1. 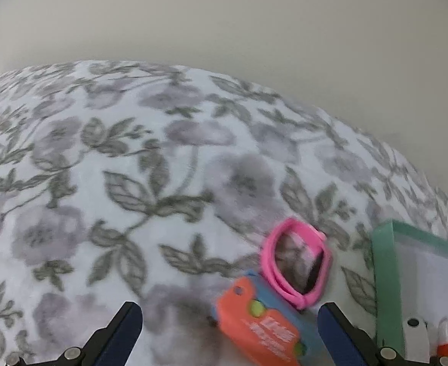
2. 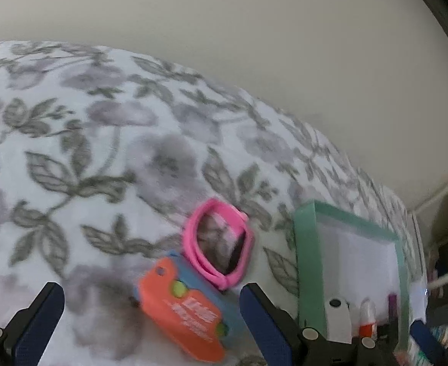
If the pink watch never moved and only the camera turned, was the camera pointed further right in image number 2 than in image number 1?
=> Yes.
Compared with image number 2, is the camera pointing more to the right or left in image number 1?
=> Left.
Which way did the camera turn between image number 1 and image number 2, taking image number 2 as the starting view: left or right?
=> Left.
